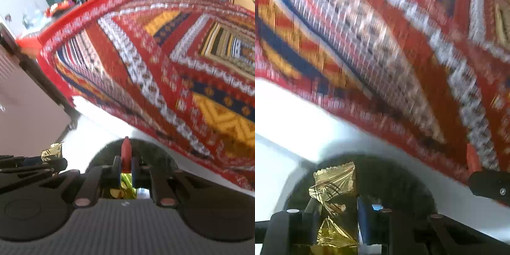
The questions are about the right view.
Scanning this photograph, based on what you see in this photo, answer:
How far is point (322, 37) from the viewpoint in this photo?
0.260m

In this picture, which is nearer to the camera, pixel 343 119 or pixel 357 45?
pixel 357 45

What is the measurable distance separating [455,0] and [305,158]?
638mm

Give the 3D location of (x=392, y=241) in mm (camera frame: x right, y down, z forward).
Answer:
(5, 39, 73)

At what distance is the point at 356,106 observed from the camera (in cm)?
36.2

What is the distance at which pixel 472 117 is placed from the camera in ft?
0.943

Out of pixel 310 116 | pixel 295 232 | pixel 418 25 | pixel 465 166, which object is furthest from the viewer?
pixel 310 116

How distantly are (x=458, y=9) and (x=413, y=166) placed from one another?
0.308 meters

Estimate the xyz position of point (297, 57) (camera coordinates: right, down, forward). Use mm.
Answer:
(-112, -97, 291)

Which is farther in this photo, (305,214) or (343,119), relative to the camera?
(343,119)

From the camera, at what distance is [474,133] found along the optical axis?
30.9 centimetres

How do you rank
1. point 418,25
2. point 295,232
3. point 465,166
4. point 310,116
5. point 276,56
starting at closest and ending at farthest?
1. point 295,232
2. point 418,25
3. point 276,56
4. point 465,166
5. point 310,116

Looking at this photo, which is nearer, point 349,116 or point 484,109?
point 484,109

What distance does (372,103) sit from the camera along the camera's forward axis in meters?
0.345

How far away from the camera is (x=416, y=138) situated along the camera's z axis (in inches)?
14.53

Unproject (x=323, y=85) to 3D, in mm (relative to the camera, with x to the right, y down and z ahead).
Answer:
(-85, -63, 333)

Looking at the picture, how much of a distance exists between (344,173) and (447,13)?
26.8cm

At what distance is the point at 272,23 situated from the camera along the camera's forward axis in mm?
249

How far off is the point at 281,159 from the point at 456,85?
2.315 ft

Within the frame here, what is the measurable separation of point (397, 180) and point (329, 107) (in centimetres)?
22.7

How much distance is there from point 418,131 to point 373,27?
174 millimetres

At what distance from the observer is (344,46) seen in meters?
0.266

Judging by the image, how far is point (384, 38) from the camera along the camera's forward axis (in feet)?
0.801
